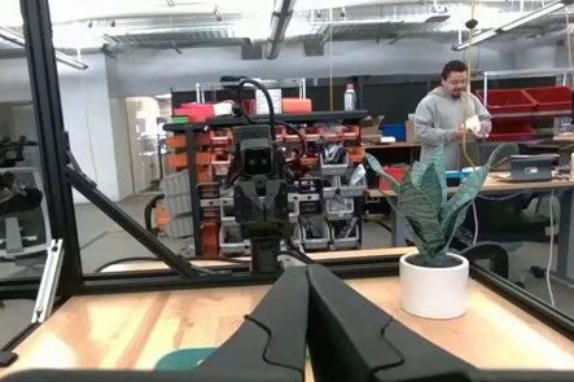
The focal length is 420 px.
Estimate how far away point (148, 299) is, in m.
0.73
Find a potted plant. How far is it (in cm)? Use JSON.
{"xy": [434, 268], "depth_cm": 58.4}
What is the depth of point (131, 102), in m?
4.95
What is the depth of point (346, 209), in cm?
226.6
